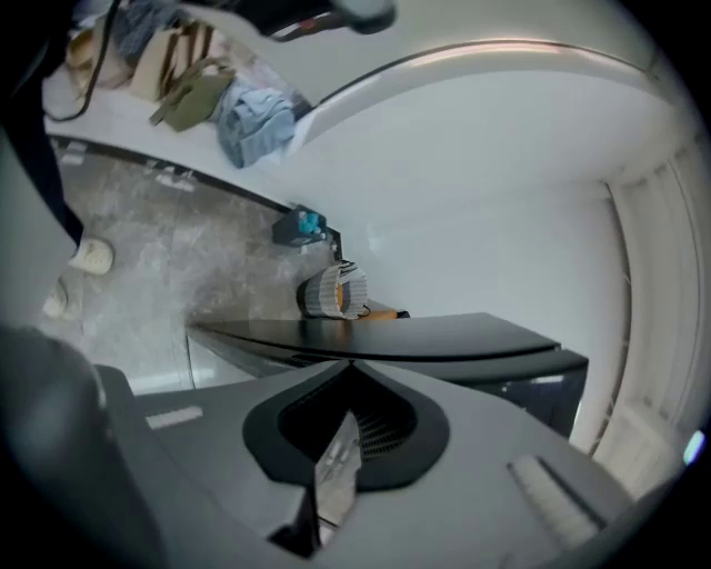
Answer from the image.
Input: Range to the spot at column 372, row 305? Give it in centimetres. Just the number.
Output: 156.4
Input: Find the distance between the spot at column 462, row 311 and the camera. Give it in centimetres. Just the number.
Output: 122.2
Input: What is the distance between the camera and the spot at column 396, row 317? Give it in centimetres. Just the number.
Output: 136.8
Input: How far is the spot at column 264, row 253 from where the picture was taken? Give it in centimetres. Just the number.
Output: 97.5
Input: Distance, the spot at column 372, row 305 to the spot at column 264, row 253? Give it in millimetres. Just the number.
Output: 1023
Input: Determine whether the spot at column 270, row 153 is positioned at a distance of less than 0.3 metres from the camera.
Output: no
